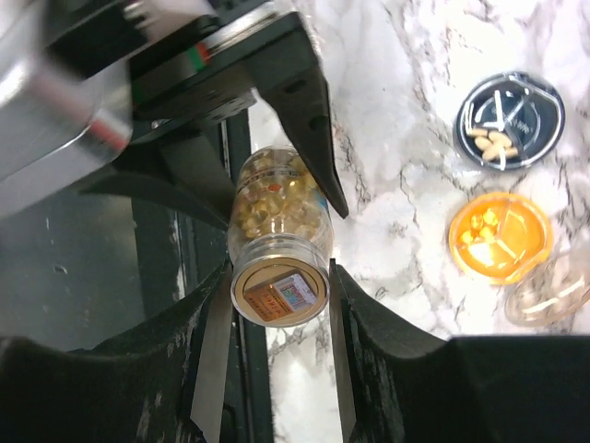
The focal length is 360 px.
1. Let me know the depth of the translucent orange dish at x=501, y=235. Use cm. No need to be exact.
About 30 cm
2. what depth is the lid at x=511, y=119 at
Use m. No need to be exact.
About 0.28 m
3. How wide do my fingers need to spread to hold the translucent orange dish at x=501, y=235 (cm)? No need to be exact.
About 7 cm
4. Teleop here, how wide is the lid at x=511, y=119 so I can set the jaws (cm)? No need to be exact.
About 7 cm
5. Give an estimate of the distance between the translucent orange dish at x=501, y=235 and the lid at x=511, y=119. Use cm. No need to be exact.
About 9 cm
